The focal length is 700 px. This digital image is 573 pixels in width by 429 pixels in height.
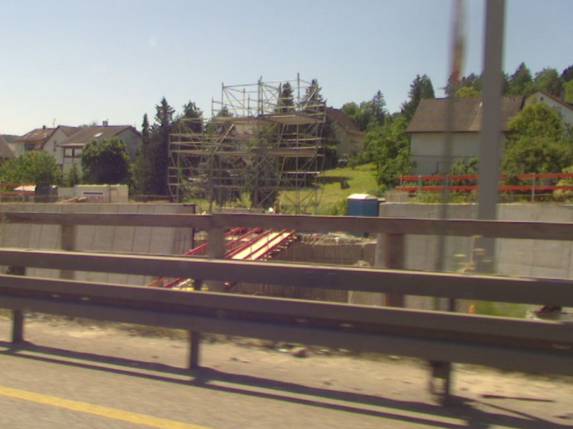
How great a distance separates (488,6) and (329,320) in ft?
75.9

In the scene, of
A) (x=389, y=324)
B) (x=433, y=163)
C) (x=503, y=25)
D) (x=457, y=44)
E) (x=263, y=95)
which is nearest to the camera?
(x=457, y=44)

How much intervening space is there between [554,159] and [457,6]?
5864cm

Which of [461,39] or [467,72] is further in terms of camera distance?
[467,72]

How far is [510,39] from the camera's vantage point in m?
9.46

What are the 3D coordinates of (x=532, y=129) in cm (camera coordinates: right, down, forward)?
(2110, -726, 6568)

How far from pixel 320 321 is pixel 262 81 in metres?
16.4

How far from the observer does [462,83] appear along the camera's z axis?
543cm

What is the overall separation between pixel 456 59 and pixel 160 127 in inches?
2468

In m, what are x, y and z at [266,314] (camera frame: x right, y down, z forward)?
(-0.84, 3.70, 27.23)

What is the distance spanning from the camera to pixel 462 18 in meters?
5.05

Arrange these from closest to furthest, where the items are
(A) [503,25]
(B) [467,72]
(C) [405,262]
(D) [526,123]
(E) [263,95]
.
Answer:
(B) [467,72] → (C) [405,262] → (A) [503,25] → (E) [263,95] → (D) [526,123]

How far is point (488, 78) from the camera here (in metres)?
9.29

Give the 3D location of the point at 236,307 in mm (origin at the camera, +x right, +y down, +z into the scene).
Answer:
(-1975, 3434, 26914)

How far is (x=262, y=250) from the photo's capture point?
33533 millimetres

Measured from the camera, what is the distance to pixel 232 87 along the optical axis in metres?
42.8

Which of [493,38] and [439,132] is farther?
[439,132]

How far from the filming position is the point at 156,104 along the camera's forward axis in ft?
218

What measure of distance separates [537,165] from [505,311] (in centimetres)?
5721

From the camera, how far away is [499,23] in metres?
9.21

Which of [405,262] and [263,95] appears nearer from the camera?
[405,262]

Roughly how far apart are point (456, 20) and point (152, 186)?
206 feet

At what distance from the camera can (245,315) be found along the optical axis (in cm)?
2397
